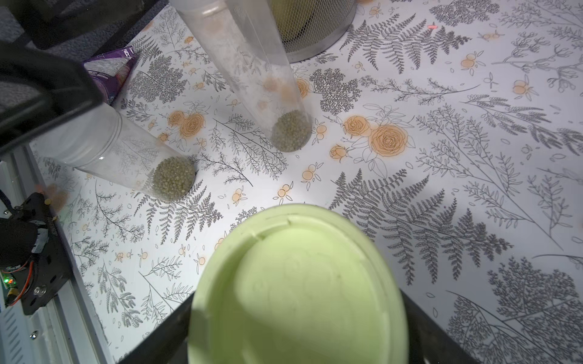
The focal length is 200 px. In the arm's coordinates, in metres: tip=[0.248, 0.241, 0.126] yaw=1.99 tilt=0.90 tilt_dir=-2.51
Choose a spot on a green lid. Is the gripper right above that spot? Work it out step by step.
Green lid: pixel (296, 283)
Spot straight below the gripper: (295, 299)
Error right in the picture ≈ 0.006 m
Error up in the picture ≈ 0.007 m
Picture right, in the arm's axes = (cos(yaw), sin(yaw)) = (cos(1.99), sin(1.99)) = (-0.407, 0.913)
Picture up, in the arm's axes = (-sin(yaw), cos(yaw)) = (-0.913, -0.407)
Move = error right × picture right + error up × picture up = 0.006 × (-0.407, 0.913) + 0.007 × (-0.913, -0.407) = (-0.009, 0.003) m
Target = tip + move = (0.248, 0.241) + (-0.009, 0.003) = (0.239, 0.244) m
Length of the move = √((-0.009)² + 0.003²) = 0.009 m
Lined up (within 0.02 m)? 0.009 < 0.02, so yes
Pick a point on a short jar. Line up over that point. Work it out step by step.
Short jar: pixel (126, 151)
Spot straight below the gripper: (295, 299)
Error right in the picture ≈ -0.182 m
Error up in the picture ≈ 0.115 m
Picture right, in the arm's axes = (cos(yaw), sin(yaw)) = (cos(1.99), sin(1.99)) = (-0.407, 0.913)
Picture up, in the arm's axes = (-sin(yaw), cos(yaw)) = (-0.913, -0.407)
Move = error right × picture right + error up × picture up = -0.182 × (-0.407, 0.913) + 0.115 × (-0.913, -0.407) = (-0.031, -0.213) m
Target = tip + move = (0.248, 0.241) + (-0.031, -0.213) = (0.217, 0.028) m
Length of the move = √((-0.031)² + (-0.213)²) = 0.215 m
Lined up before the move (within 0.02 m)? 0.215 ≥ 0.02, so no
